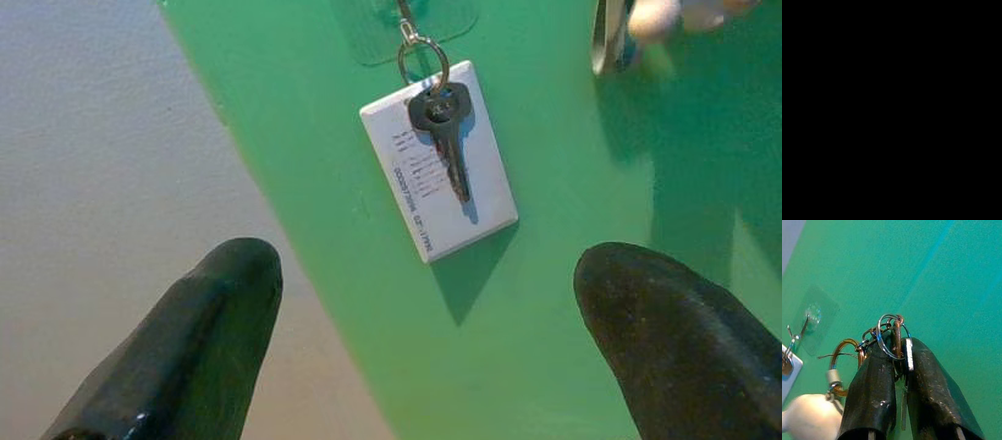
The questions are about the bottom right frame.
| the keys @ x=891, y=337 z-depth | 9 centimeters |
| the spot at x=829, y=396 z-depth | 11 centimeters |
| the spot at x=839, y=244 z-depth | 17 centimeters |
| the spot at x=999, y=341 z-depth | 10 centimeters |
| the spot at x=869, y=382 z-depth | 7 centimeters |
